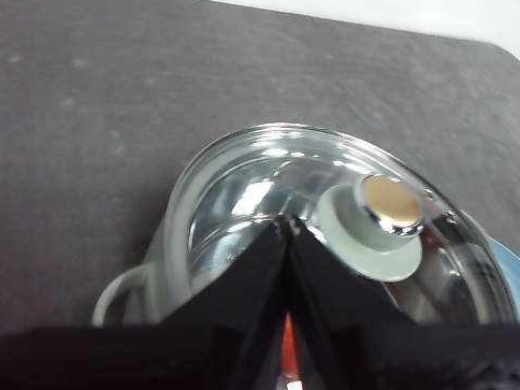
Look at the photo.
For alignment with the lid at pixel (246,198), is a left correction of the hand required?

yes

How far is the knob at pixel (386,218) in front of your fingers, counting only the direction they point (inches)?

Something like 5.1 in.

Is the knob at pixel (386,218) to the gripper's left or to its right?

From what I can see, right.

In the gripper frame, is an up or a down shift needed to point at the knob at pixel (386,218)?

Shift down.

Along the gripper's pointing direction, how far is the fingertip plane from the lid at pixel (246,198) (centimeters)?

22.2 cm ahead.

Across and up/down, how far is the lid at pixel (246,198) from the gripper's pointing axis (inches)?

You'd move 1.2 in to the left and 4.1 in down.

